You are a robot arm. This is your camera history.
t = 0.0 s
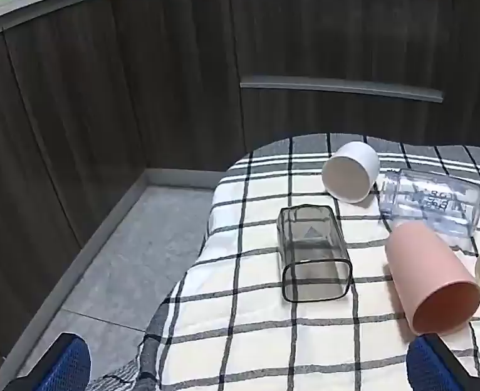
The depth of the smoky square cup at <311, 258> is 0.406 m.
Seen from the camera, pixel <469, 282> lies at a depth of 0.280 m.
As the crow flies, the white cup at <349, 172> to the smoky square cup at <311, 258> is 0.134 m.
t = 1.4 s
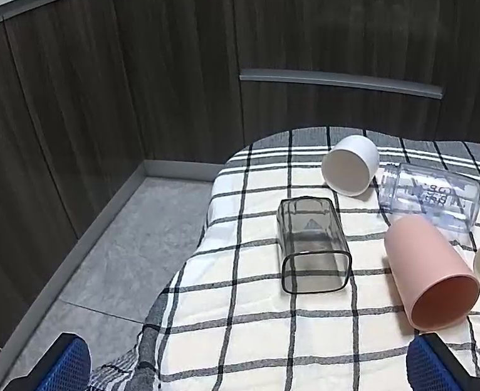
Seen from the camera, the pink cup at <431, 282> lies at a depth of 0.287 m.
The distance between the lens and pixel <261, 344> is 0.328 m.
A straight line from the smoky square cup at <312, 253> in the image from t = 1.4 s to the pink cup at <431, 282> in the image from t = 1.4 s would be 0.151 m long.
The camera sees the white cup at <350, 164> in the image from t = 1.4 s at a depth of 0.473 m.
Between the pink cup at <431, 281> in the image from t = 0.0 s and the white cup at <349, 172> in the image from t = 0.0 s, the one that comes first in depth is the pink cup.
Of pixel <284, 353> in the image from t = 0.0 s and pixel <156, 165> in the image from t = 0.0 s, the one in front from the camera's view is pixel <284, 353> in the image from t = 0.0 s.
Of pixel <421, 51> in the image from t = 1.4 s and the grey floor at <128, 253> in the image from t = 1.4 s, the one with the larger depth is the grey floor at <128, 253> in the image from t = 1.4 s.
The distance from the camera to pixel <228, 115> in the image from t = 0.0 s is 1.194 m.
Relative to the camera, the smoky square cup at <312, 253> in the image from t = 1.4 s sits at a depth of 0.415 m.
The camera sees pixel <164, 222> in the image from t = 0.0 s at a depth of 1.281 m.
